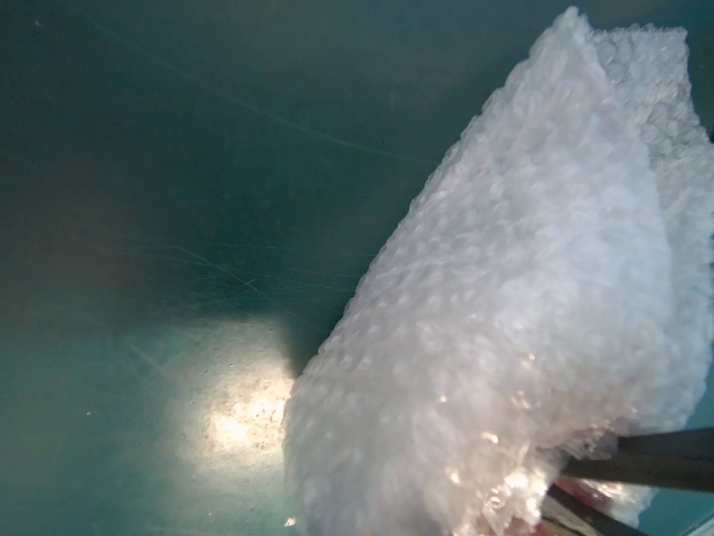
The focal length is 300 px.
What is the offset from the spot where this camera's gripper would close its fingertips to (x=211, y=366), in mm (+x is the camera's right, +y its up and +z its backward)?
(-65, 15, -30)

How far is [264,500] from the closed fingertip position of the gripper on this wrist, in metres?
0.091

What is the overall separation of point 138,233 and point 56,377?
55 mm

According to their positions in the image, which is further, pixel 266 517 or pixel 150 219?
pixel 266 517

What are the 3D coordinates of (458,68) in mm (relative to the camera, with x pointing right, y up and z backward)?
(43, 78, -124)

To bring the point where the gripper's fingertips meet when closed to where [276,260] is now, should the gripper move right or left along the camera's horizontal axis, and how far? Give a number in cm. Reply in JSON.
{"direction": "left", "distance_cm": 3.8}

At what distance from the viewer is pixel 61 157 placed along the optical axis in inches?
3.80

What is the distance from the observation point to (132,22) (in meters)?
0.094

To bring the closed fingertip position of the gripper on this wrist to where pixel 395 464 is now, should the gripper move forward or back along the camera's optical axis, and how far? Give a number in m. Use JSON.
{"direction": "back", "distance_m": 0.022}

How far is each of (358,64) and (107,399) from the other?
148 millimetres

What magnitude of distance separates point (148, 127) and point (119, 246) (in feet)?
0.124

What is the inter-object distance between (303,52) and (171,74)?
0.042 metres

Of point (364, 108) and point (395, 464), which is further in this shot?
point (364, 108)

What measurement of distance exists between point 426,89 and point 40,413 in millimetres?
180

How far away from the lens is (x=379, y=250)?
0.133 m

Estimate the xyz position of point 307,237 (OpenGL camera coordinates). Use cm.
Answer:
(-2.0, 1.1, -12.3)

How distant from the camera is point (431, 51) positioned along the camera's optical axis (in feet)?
0.392

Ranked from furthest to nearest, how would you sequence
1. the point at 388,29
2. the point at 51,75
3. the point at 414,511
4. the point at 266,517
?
the point at 266,517
the point at 388,29
the point at 51,75
the point at 414,511

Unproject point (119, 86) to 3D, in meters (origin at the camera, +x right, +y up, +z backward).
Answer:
(-0.071, 0.051, -0.096)

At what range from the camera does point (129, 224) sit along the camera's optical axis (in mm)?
105

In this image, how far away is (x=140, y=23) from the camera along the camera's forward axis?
9.4 centimetres

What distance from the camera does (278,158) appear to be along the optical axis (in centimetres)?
11.3

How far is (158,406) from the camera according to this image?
0.122m

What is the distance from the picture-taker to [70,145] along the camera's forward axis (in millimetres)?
96

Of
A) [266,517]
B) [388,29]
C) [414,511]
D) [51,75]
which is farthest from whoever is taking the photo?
[266,517]

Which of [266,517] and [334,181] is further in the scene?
[266,517]

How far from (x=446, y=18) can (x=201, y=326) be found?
0.148m
